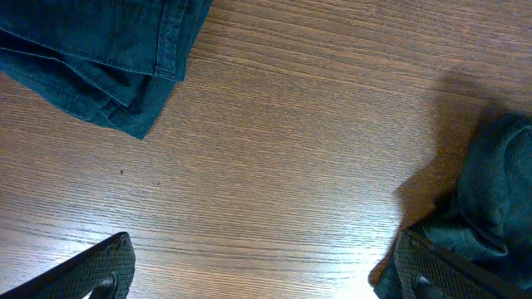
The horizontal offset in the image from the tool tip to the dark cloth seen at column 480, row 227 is 17.2 centimeters right.
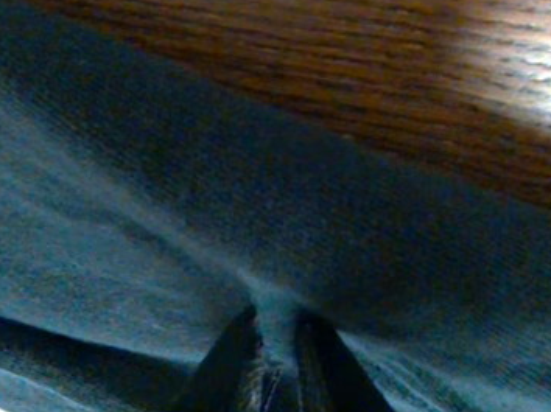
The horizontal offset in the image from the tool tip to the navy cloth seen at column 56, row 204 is 3.9 centimeters left.
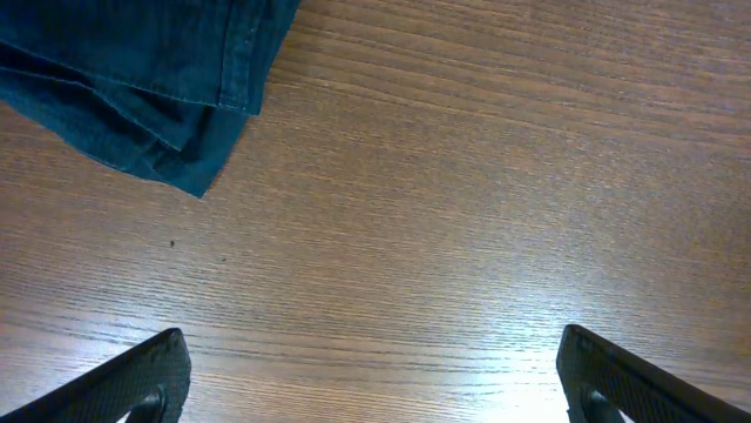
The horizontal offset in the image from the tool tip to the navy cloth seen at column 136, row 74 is 10.1 centimeters left.
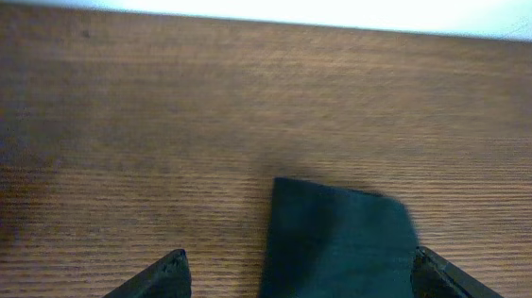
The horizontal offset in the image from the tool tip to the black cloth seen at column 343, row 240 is 1.9 centimeters right.
